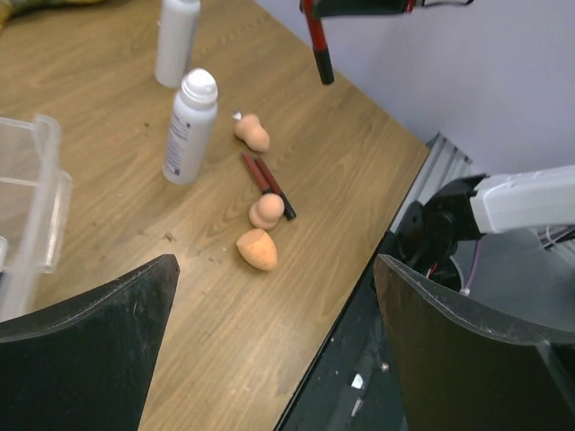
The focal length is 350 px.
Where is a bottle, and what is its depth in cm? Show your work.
Location: (194, 114)
Edge pixels: (170, 122), (211, 130)
Size in pixels = √((211 - 170)² + (130 - 122)²) = 42 px
True size ≈ 4.2 cm
Distance from the camera = focal length × true size / size in pixels = 350 × 4.2 / 42 = 35.0 cm
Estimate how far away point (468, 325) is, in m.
0.077
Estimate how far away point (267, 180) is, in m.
0.486
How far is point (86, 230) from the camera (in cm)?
37.0
